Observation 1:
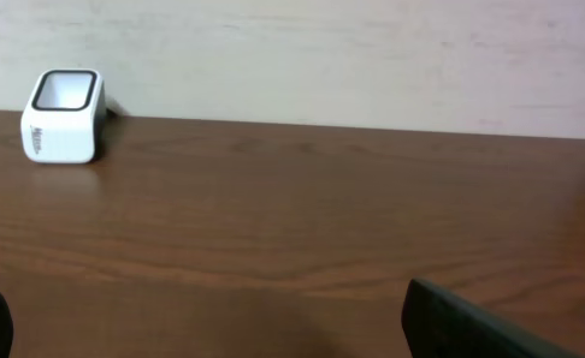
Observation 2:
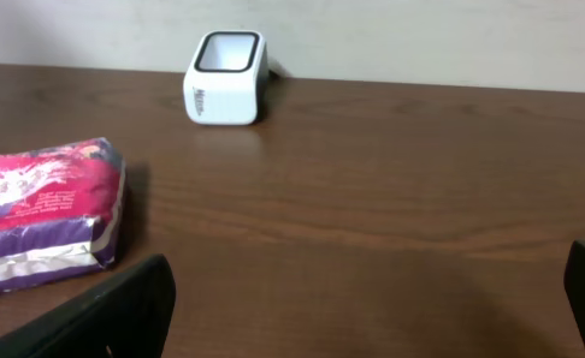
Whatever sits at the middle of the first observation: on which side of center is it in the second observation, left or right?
Right

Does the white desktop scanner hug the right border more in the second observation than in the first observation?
Yes

